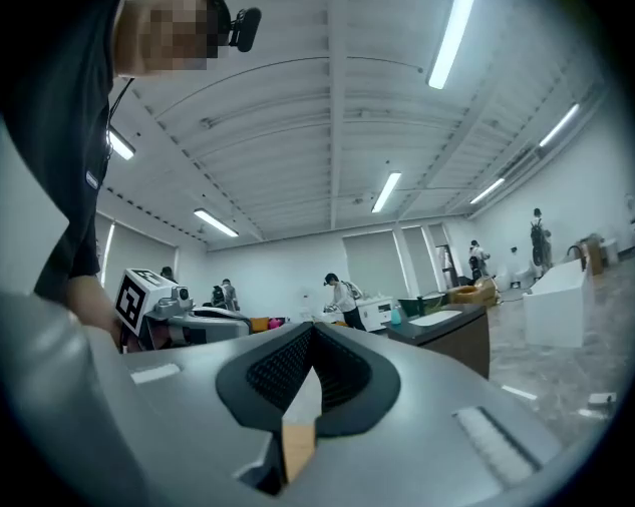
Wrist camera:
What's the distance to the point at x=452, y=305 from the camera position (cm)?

roughly 120.5cm

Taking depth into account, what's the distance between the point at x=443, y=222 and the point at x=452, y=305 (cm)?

roughly 383.3cm

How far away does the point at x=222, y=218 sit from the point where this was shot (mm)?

roughly 2885mm

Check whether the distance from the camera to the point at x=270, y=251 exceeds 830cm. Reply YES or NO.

NO

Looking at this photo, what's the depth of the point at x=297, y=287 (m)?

roughly 3.639m

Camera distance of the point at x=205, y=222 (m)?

roughly 2.894m

